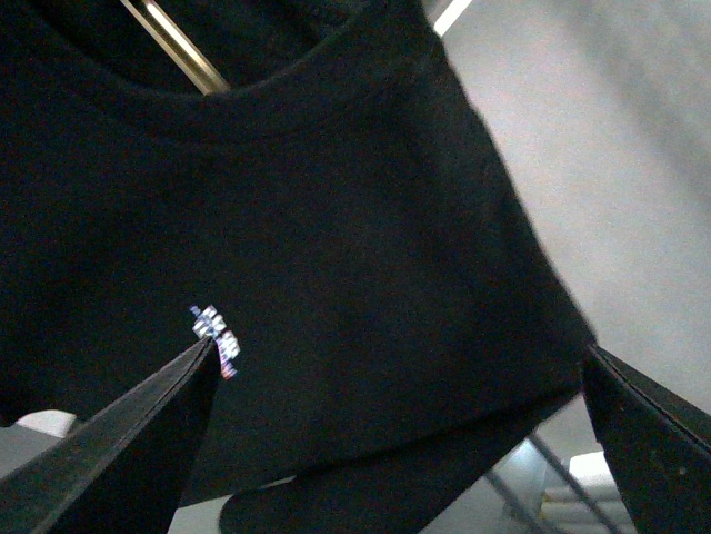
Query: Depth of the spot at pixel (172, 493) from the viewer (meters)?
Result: 0.081 meters
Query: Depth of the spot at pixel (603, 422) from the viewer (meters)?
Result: 0.092 meters
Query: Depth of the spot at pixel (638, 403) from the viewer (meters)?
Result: 0.081 meters
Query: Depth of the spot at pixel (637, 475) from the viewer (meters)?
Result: 0.082 meters
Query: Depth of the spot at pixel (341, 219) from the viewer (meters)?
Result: 0.153 meters
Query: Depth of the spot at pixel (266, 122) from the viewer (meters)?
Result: 0.130 meters
